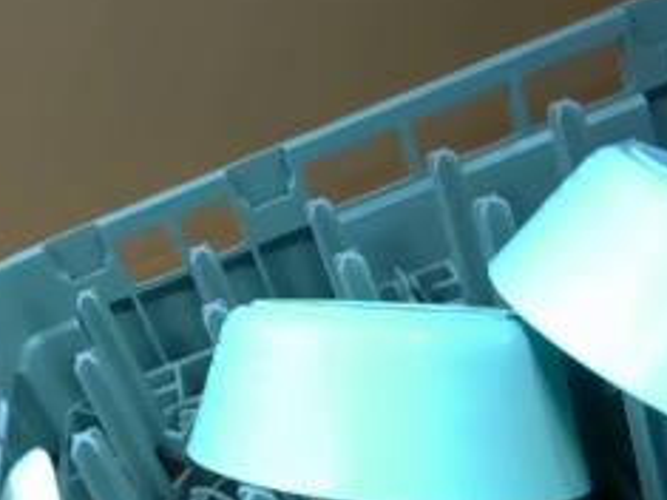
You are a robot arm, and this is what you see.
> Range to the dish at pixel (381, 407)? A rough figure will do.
10 inches
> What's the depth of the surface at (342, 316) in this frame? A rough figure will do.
10 inches
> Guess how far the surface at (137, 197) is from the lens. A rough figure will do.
24 inches
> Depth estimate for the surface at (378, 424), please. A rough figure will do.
10 inches
